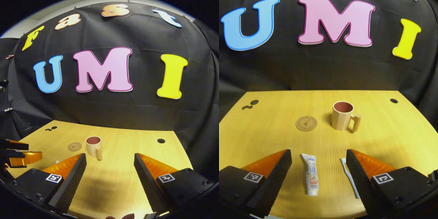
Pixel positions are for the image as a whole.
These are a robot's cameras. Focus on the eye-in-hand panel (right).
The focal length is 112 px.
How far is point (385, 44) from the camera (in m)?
0.46
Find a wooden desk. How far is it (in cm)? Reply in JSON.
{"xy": [405, 137], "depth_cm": 34.9}
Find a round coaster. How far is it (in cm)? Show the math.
Pixel: (306, 123)
Edge pixels: (295, 123), (317, 123)
Apparent size = 317 − 295 = 22 px
True size ≈ 9.0 cm
Distance from the camera = focal length × true size / apparent size = 112 × 9.0 / 22 = 45.8 cm
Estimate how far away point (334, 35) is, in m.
0.43
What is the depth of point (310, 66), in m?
0.56
